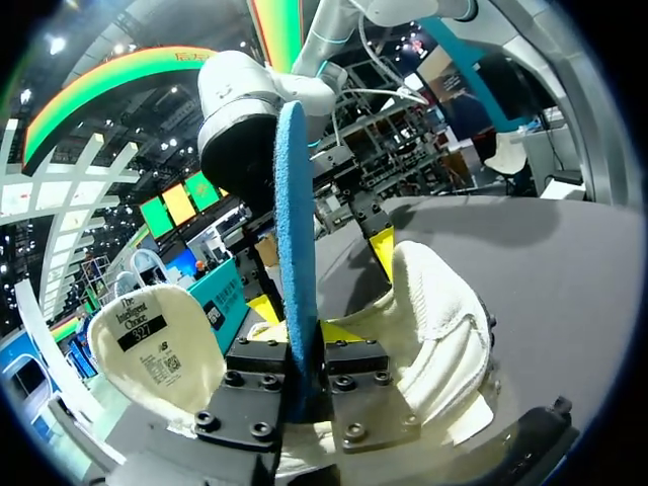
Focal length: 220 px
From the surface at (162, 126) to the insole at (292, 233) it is 659.1 cm.
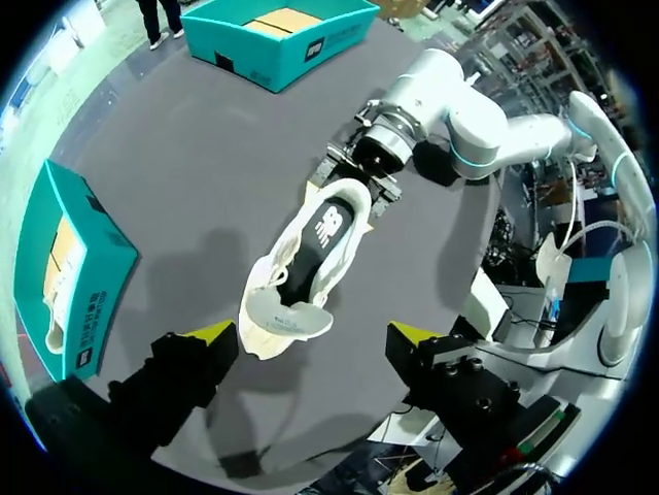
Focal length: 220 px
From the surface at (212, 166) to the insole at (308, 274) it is 24.6 cm.
